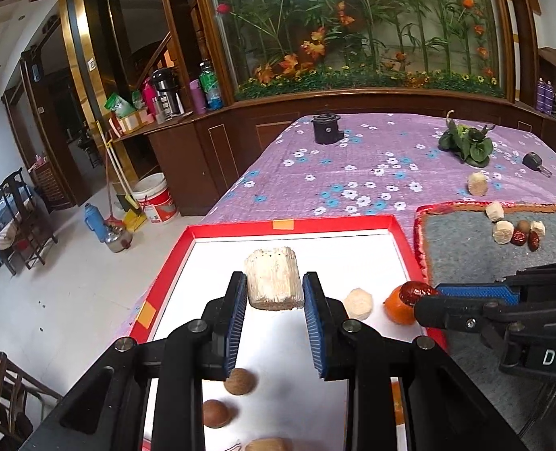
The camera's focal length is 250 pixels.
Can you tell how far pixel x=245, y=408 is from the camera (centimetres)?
15.1 centimetres
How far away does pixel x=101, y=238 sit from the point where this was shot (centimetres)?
174.9 centimetres
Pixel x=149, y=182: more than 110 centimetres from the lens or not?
yes
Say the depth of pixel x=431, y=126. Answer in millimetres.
555 millimetres
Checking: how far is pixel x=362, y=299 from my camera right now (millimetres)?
201 millimetres
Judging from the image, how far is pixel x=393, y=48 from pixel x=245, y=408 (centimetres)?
156.5 centimetres
